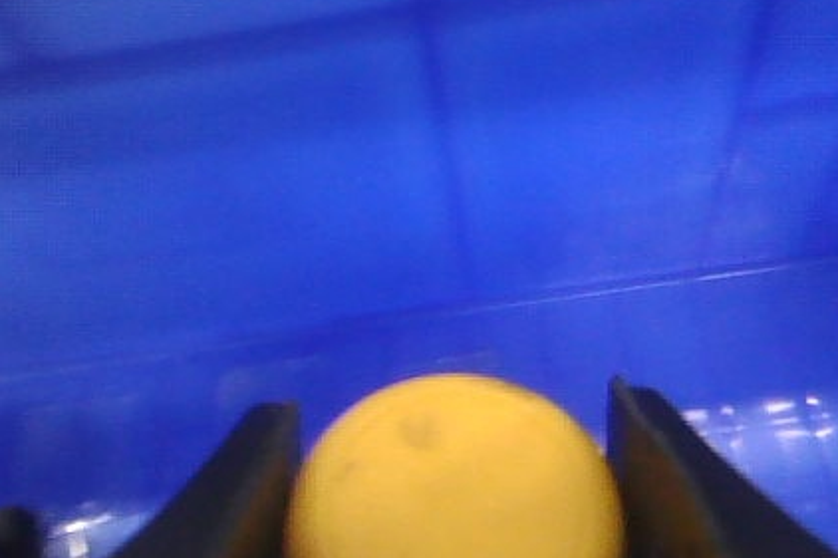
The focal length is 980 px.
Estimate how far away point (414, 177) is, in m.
0.22
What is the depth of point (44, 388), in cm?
28.0
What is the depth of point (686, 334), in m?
0.27
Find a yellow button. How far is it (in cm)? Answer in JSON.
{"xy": [455, 521], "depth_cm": 10.2}
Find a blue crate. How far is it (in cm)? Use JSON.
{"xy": [664, 76], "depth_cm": 20.0}
